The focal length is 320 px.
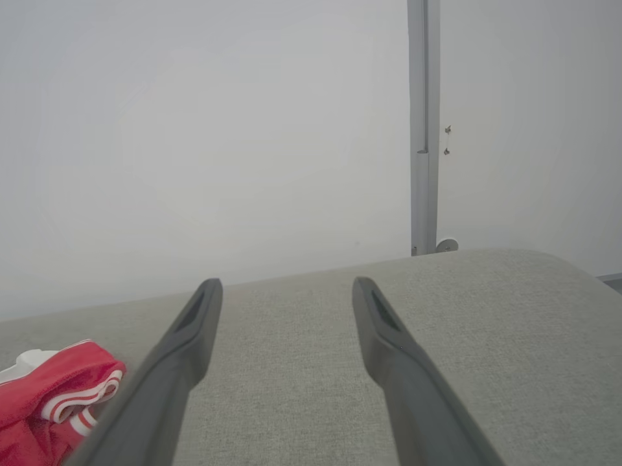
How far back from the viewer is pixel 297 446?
0.232 meters

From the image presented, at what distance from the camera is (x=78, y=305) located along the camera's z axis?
62.3 centimetres

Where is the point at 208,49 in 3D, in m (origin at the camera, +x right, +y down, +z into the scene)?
(-0.154, -0.278, 0.470)

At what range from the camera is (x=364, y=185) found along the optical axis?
1.885 ft

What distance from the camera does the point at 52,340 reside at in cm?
38.7

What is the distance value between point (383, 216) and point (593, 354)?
0.362 metres

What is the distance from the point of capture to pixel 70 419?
23.1 centimetres

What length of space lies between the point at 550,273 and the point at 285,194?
385 mm

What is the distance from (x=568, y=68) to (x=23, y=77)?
2.978 feet

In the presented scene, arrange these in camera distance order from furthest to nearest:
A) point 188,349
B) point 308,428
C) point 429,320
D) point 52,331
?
1. point 52,331
2. point 429,320
3. point 308,428
4. point 188,349

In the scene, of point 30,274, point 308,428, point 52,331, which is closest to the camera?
point 308,428

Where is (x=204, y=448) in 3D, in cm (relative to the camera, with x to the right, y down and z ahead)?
(-8.1, 16.5, 23.7)

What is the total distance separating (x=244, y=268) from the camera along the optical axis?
62.1cm

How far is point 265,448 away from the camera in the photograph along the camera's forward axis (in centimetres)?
23.3

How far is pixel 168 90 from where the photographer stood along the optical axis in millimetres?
484

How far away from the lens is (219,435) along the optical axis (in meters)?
0.245

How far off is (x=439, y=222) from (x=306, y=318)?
1.413 ft

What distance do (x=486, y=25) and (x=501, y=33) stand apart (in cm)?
3.1

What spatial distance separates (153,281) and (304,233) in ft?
1.037

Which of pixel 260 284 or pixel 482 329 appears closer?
pixel 482 329

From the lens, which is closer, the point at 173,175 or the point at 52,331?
the point at 52,331

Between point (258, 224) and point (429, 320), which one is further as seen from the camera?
point (258, 224)

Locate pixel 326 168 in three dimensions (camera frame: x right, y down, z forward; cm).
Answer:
(2.5, -11.0, 55.7)
